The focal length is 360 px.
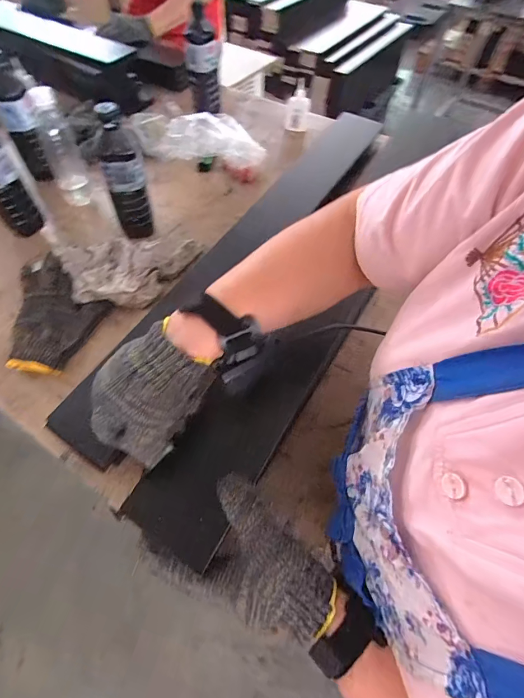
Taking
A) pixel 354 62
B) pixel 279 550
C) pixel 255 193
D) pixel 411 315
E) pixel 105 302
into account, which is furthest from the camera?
pixel 354 62

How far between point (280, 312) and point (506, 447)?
190 mm

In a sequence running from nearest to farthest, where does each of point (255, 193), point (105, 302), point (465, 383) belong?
point (465, 383)
point (105, 302)
point (255, 193)

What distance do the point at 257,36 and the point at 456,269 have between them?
7.499ft

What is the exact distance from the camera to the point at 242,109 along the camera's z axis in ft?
2.665

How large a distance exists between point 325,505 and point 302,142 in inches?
28.43

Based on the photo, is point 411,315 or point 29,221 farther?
point 29,221

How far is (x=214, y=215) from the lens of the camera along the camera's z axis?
644 millimetres

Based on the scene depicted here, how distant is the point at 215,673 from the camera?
91.1cm

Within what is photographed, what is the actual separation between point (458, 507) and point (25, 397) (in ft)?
1.622

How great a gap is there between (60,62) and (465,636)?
44.59 inches

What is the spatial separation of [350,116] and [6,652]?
154.9cm

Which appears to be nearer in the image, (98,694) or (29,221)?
(29,221)

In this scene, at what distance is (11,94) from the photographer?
551 millimetres

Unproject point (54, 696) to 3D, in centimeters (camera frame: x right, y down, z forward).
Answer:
(-54.5, 89.6, 94.2)

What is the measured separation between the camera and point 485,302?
0.202 m

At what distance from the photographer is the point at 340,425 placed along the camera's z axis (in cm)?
47.6

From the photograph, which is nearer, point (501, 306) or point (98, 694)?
point (501, 306)

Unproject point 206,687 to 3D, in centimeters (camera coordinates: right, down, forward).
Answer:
(-14.1, 80.3, 89.7)

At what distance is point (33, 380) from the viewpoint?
18.58 inches

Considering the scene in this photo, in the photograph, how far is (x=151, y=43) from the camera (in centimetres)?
89.1

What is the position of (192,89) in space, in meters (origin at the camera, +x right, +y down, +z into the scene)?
(-0.158, -0.579, 0.757)

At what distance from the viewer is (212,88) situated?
0.758m
